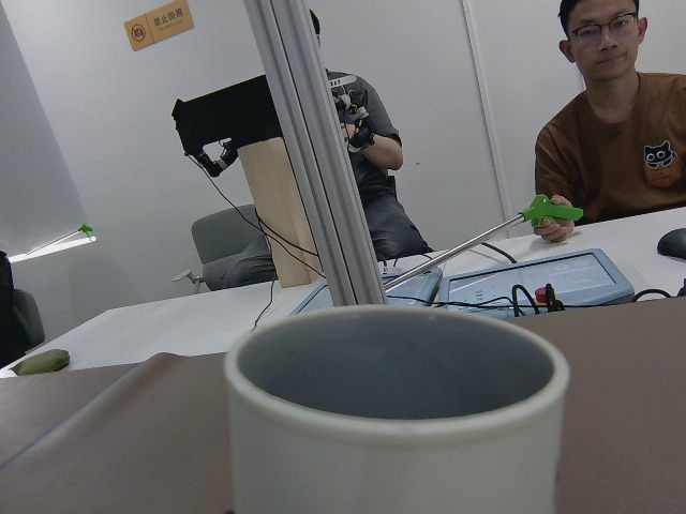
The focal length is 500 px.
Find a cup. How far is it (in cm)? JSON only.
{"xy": [370, 409], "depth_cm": 15.9}
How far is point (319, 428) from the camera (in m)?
0.092
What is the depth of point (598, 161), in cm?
132.1
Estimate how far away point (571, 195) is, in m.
1.384
